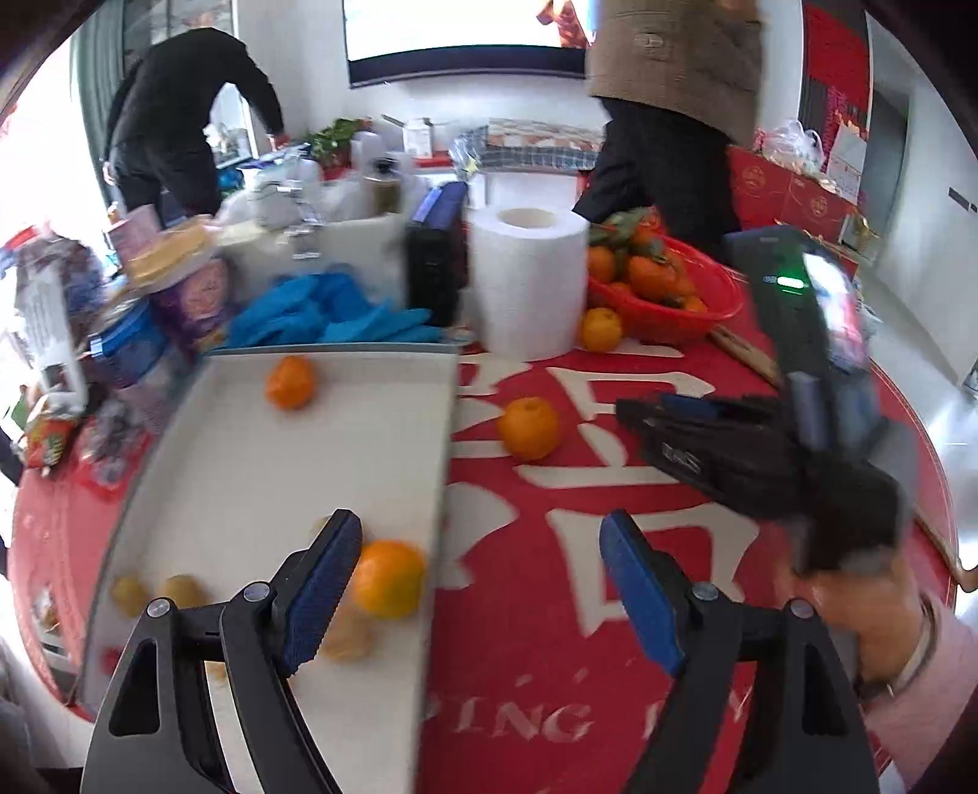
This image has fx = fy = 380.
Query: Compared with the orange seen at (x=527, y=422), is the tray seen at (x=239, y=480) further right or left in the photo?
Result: left
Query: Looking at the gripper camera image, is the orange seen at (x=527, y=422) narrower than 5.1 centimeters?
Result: yes
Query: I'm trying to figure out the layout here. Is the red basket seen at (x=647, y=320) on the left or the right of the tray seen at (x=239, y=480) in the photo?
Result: right
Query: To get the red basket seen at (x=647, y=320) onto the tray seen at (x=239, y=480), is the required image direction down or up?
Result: down
